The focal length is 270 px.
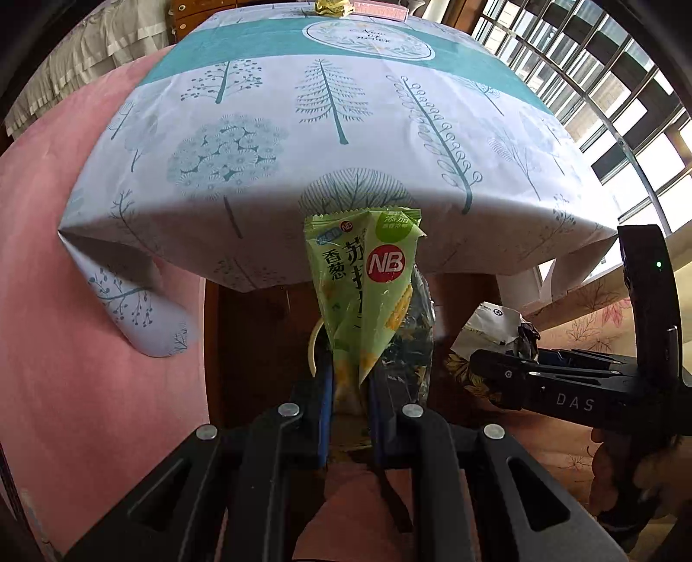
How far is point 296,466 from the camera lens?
6.4 cm

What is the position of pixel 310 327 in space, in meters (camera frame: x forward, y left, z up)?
(0.781, 0.102, -0.108)

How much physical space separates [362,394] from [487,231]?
7.32 inches

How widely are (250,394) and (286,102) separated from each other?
28.59 inches

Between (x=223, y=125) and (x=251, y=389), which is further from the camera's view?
(x=251, y=389)

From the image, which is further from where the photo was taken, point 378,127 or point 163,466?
point 378,127

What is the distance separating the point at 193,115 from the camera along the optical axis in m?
0.158

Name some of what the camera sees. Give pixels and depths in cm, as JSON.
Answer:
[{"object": "green wrapper", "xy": [368, 285], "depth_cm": 10.3}]

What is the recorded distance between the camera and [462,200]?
17.0 centimetres

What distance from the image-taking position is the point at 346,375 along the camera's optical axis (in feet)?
0.349

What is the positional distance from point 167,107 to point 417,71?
0.272m

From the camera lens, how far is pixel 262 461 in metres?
0.054

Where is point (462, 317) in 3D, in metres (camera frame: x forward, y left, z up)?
(0.865, -0.410, -0.092)

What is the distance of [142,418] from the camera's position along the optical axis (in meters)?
0.225

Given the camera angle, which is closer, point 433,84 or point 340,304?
point 340,304

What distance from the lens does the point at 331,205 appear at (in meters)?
0.161

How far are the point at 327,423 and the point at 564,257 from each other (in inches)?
19.58

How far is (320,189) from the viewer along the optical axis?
153 millimetres
